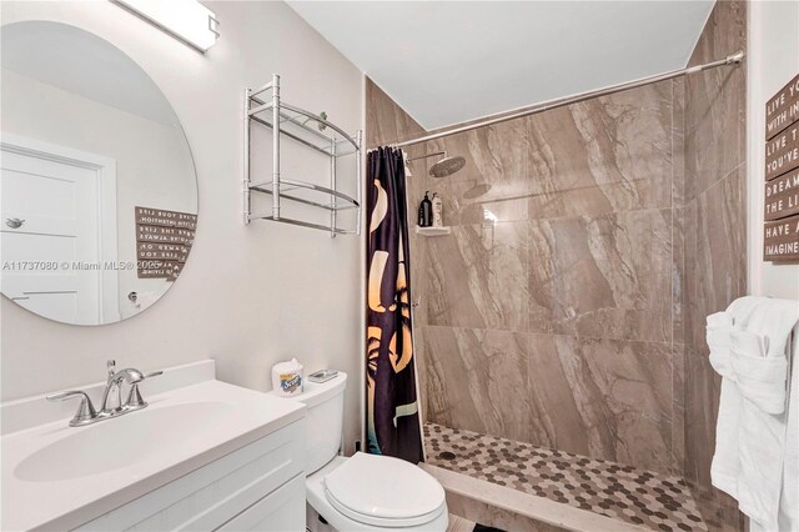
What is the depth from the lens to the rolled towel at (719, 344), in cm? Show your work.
Opposite edges: (720, 311), (720, 376)
Physical size across the line of sight ≈ 19.3 cm
Apparent size = 376 - 311 = 65 px
Focal length ≈ 350 px
Distance from the camera = focal length * physical size / apparent size = 350 * 19.3 / 65 = 103.9 cm
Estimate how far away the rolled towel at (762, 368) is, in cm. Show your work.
Opposite edges: (761, 336), (761, 410)
Physical size across the line of sight ≈ 18.2 cm
Apparent size = 410 - 336 = 74 px
Distance from the camera = focal length * physical size / apparent size = 350 * 18.2 / 74 = 86.1 cm
